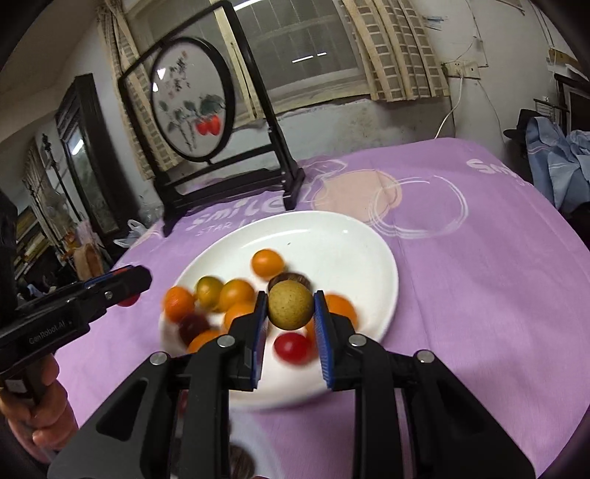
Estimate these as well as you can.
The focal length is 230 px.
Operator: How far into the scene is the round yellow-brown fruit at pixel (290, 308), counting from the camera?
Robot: 10.7 centimetres
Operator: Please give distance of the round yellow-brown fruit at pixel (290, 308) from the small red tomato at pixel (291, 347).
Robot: 6.6 centimetres
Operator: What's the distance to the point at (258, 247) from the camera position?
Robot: 31.4 centimetres
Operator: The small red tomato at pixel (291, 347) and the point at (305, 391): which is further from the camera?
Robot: the small red tomato at pixel (291, 347)
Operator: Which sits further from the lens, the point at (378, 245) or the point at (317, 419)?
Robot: the point at (378, 245)
